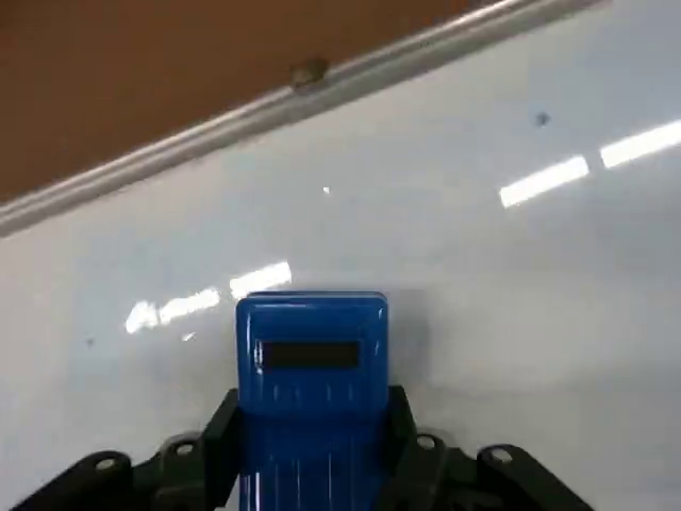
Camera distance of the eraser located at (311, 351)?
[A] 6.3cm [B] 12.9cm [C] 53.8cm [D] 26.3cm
[B]
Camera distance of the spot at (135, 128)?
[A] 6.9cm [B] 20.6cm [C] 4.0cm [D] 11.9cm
[B]
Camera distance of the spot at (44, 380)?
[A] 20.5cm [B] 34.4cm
[A]
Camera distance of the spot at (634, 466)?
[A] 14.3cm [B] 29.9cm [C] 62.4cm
[A]
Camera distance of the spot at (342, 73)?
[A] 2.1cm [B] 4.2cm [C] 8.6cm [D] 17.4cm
[D]
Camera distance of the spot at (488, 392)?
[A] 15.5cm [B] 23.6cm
[A]
